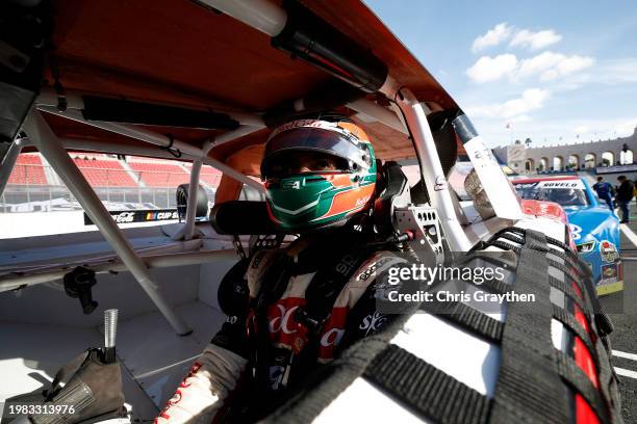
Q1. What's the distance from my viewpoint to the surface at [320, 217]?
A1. 925 mm

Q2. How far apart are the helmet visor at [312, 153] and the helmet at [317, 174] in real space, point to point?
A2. 95 mm

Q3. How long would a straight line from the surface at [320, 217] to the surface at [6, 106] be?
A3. 633 mm

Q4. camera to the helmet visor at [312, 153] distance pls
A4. 1014 mm

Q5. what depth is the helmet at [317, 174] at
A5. 940 mm

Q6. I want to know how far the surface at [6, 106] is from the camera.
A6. 740 mm

